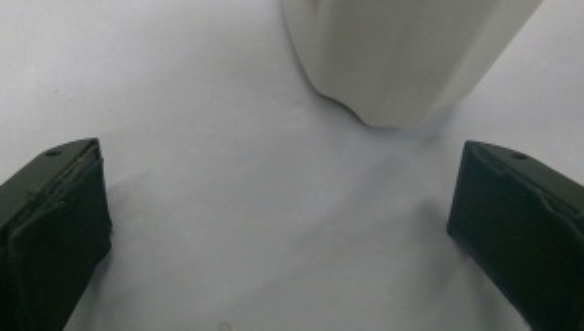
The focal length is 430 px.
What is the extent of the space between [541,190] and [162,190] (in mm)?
78

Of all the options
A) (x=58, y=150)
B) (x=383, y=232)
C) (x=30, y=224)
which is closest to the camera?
(x=30, y=224)

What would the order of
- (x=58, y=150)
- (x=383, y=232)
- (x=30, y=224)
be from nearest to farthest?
(x=30, y=224)
(x=58, y=150)
(x=383, y=232)

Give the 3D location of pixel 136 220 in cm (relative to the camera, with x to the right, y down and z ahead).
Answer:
(-3.7, 1.3, 10.0)

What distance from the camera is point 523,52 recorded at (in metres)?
0.133

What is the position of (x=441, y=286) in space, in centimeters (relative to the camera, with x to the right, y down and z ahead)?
(3.4, 2.8, 10.2)

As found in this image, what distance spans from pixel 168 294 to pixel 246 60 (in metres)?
0.066

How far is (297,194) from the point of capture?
0.107 metres

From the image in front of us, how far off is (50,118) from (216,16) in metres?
0.055

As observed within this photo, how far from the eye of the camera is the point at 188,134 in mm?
111

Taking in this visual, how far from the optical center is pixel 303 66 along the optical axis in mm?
118

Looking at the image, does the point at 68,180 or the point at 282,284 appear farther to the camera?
the point at 282,284

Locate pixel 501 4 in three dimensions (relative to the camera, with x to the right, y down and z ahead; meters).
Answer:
(0.038, -0.029, 0.082)

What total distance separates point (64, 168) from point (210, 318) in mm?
45

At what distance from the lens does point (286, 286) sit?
0.098m

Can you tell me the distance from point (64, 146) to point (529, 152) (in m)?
0.113

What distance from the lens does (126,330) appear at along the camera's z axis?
9.0 cm

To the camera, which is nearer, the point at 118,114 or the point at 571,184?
the point at 571,184

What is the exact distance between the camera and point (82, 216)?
7.6cm

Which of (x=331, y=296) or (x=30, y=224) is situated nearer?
(x=30, y=224)

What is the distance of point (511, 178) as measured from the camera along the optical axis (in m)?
0.077

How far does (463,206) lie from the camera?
3.59 inches

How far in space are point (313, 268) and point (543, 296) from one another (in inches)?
1.79
